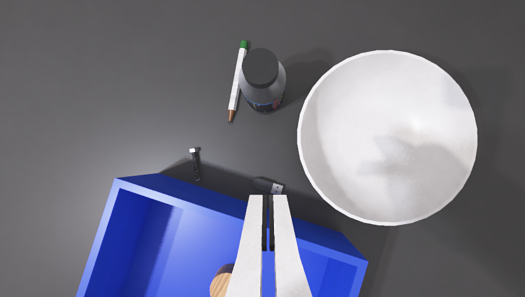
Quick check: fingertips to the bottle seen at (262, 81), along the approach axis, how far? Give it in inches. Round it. 5
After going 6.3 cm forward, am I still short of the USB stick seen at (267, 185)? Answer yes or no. Yes
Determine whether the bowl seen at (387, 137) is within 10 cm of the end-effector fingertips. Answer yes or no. No
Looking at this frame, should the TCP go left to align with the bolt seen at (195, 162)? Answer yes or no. Yes
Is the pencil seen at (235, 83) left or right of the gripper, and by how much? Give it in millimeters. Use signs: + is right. -37
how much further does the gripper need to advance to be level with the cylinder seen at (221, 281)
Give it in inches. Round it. 2
